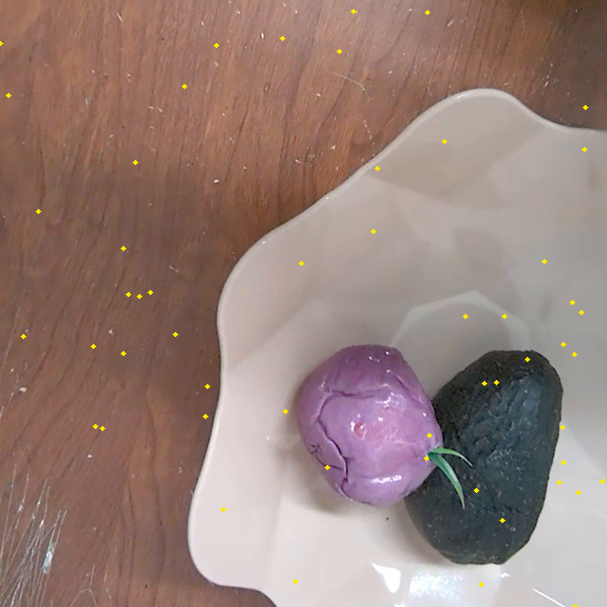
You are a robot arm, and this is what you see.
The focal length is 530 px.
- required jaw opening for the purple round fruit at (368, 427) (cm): 5.0
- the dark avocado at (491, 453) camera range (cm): 21.4
